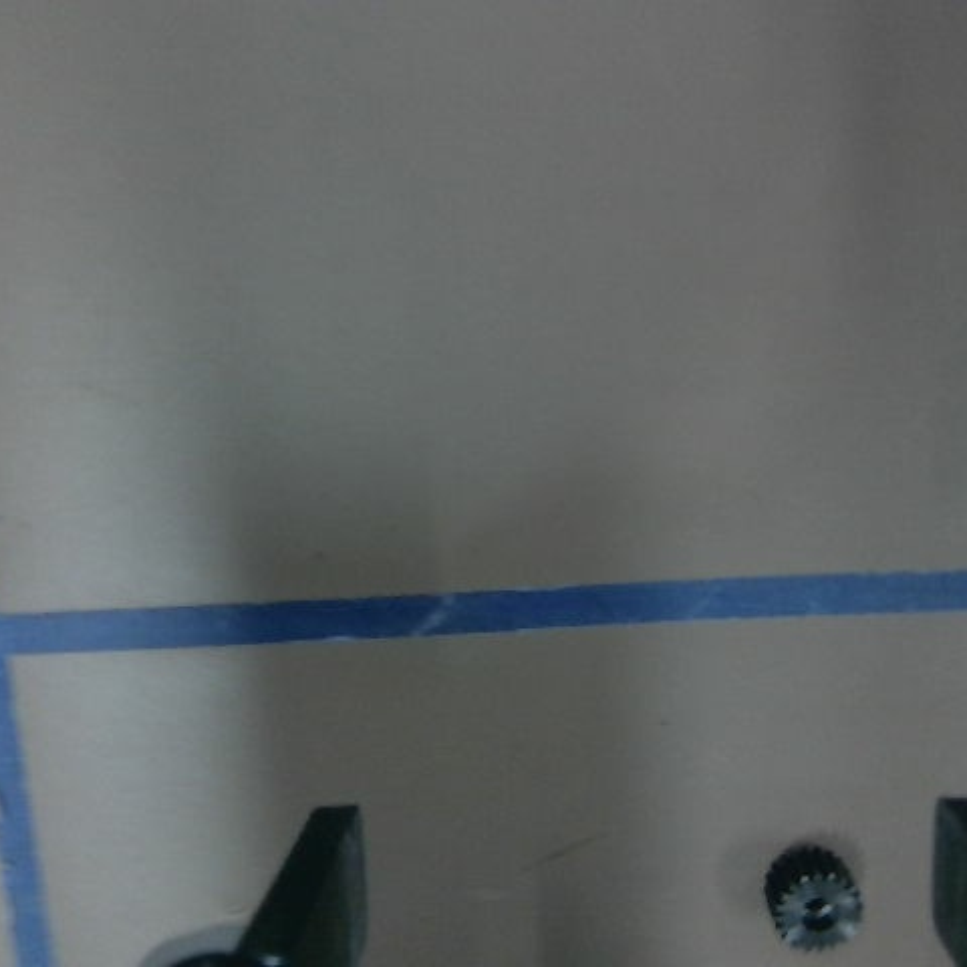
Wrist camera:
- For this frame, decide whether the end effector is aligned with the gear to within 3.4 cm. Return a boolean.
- False
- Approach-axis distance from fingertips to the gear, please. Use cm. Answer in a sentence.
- Ignoring sideways offset, the gear is ahead of the fingertips along the approach axis by 6.0 cm.
